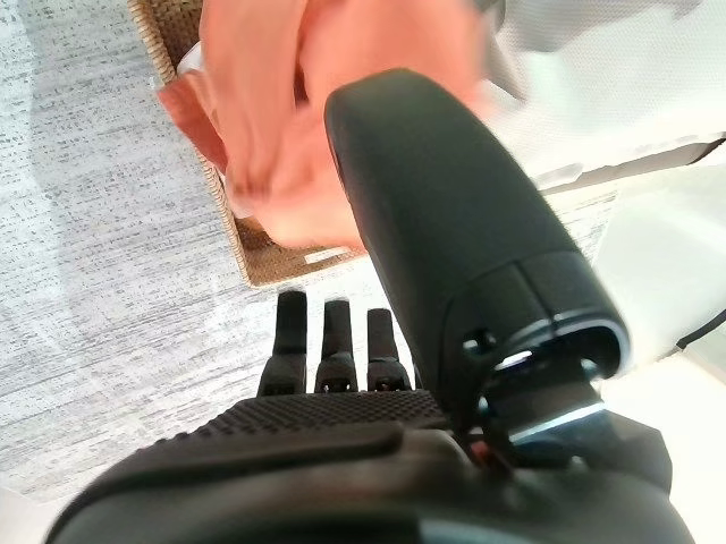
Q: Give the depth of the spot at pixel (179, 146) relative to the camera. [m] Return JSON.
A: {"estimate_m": 0.624}
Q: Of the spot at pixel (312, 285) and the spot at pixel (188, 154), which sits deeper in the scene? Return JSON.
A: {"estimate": "spot at pixel (312, 285)"}
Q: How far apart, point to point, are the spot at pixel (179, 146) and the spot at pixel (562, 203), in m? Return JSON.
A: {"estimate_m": 1.080}
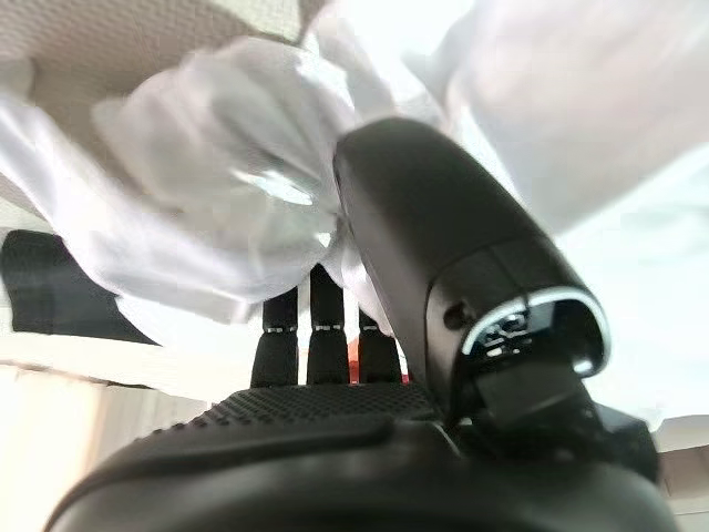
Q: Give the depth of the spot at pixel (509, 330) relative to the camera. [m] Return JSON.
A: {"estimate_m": 0.050}
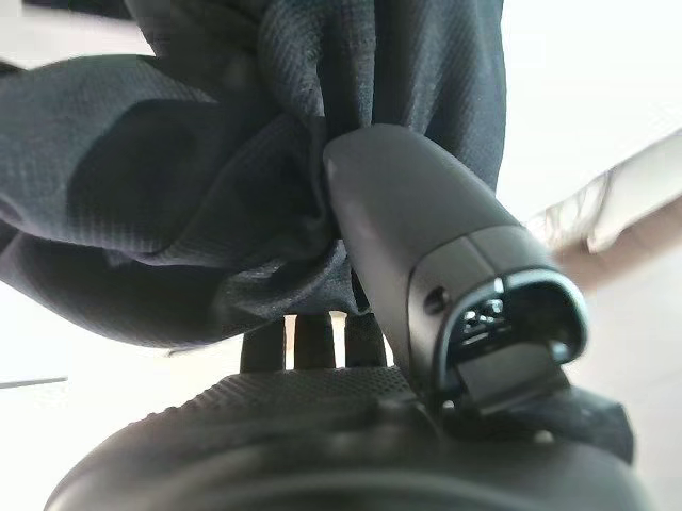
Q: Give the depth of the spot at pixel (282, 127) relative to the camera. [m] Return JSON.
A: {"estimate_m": 0.088}
